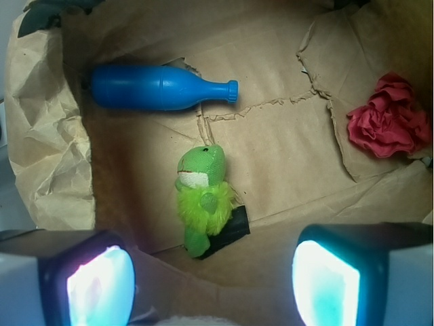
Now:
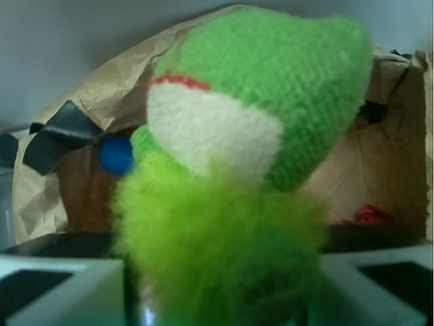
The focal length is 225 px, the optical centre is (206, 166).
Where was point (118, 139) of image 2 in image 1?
[107, 67]
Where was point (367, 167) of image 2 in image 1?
[370, 50]
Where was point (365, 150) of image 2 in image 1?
[363, 34]
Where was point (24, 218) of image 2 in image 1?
[21, 110]
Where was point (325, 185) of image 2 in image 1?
[335, 77]
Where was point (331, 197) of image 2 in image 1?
[344, 87]
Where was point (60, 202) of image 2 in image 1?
[64, 89]
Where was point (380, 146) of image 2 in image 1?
[376, 23]
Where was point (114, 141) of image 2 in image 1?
[106, 71]
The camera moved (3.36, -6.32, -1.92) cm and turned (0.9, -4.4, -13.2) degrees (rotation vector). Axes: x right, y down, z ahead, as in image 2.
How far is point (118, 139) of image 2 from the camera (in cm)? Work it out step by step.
Same point in image 1: (107, 67)
Lens distortion: small
Without the rotation = (107, 67) rotated by (-0.9, 4.4, 13.2) degrees = (151, 56)
Parallax in y = 56 - 139 = -83 px
Pixels from centre = 56 - 166 = -110 px
Depth = (focal length × move down - pixels from centre × move ahead) / parallax = (225 × (-6.32) - (-110) × (-1.92)) / (-83) = (-1422 - 211.2) / (-83) = -1633.2 / (-83) = 19.7 cm
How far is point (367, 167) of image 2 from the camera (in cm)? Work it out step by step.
Same point in image 1: (370, 50)
Lens distortion: too large to triangulate
Estimated depth ≈ 19.0 cm
